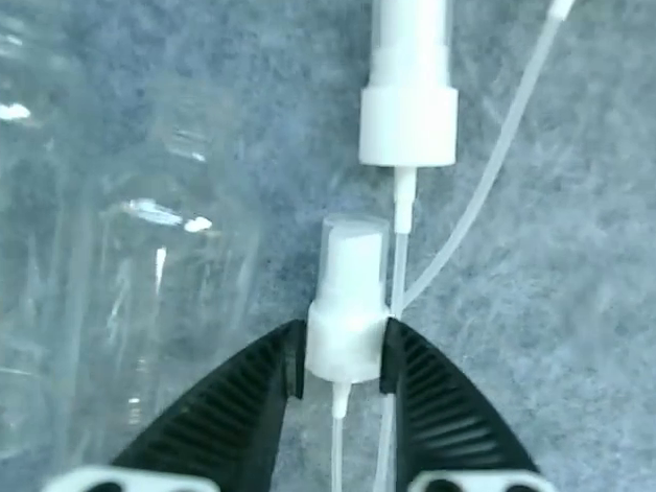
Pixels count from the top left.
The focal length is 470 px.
I need the actual distance from the spot at pixel 178,53 to the spot at pixel 136,240, not the on-screen one. Round it.
5 cm.

Compute the depth of the spot at pixel 646,51 in camera coordinates. Round it.
11 cm.

Given 8 cm, is the spot at pixel 246,216 nearer the camera than that? Write 1 for yes and 0 for no.
0

Need depth of the spot at pixel 516,111 from the camera. Round it.
12 cm.

how far the spot at pixel 516,111 from the spot at pixel 49,99
Round it.
12 cm.

is the camera less than 30 cm away from the spot at pixel 136,240
Write 1 for yes and 0 for no.
1

Would you say the spot at pixel 178,53 or the spot at pixel 551,445 is farther from the camera?
The spot at pixel 551,445.

